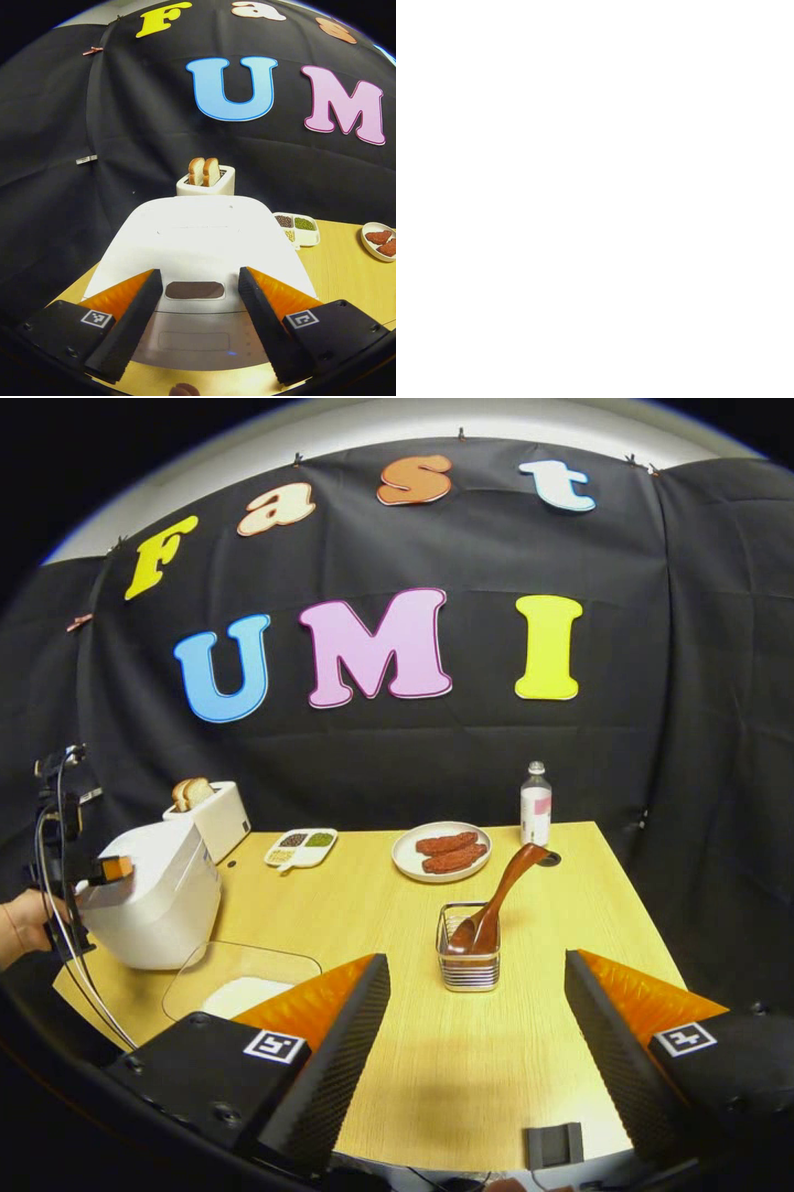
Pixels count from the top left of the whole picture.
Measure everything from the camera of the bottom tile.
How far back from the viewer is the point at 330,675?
2.762ft

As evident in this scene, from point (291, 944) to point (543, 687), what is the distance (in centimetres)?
82.8

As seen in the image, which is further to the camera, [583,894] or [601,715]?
[601,715]

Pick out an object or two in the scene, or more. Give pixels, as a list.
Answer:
- pale wooden table (450, 1081)
- silver wire-mesh chopstick holder (469, 968)

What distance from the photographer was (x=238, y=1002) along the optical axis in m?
0.370

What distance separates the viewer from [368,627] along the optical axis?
77.9 centimetres

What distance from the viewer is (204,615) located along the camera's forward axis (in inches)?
31.41

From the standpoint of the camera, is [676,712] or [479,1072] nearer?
[479,1072]

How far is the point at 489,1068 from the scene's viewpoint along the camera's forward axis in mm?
261

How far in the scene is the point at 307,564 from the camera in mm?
719

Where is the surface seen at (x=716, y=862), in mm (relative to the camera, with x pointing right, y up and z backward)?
(765, -190, -595)

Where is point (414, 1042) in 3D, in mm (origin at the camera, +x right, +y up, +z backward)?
(2, -321, -318)

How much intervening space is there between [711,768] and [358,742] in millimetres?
898

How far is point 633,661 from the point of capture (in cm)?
71.6

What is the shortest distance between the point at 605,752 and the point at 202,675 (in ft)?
3.785

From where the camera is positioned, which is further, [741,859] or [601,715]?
[601,715]

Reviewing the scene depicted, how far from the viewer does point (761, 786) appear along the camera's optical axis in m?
0.457

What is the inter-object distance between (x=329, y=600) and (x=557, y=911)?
909mm
